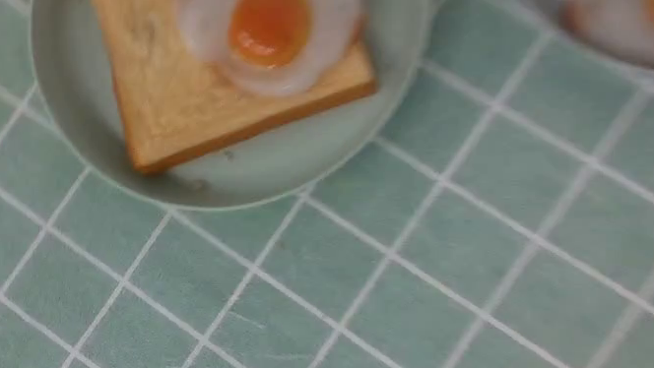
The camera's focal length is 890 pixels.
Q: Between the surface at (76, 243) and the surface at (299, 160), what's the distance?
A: 11cm
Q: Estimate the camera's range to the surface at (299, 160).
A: 41cm
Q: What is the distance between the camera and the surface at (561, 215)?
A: 39cm
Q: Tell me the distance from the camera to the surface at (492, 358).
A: 38cm
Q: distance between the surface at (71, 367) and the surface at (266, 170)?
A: 13cm
